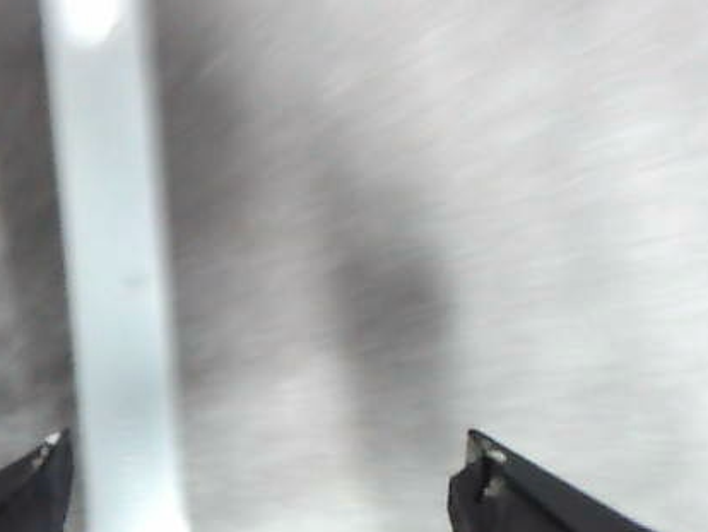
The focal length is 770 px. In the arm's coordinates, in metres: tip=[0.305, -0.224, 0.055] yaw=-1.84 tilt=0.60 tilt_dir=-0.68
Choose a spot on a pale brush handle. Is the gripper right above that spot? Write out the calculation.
Pale brush handle: pixel (118, 284)
Going straight down, the gripper lands at: (214, 479)
Error right in the image ≈ -0.022 m
Error up in the image ≈ 0.039 m
Image right, in the arm's axes = (cos(yaw), sin(yaw)) = (cos(-1.84), sin(-1.84)) = (-0.266, -0.964)
Image up, in the arm's axes = (-sin(yaw), cos(yaw)) = (0.964, -0.266)
Move = error right · image right + error up · image up = -0.022 · (-0.266, -0.964) + 0.039 · (0.964, -0.266) = (0.043, 0.011) m
Target = tip + move = (0.305, -0.224) + (0.043, 0.011) = (0.348, -0.213) m
Distance to move = √(0.043² + 0.011²) = 0.044 m
Lined up (within 0.02 m)? 0.044 ≥ 0.02, so no
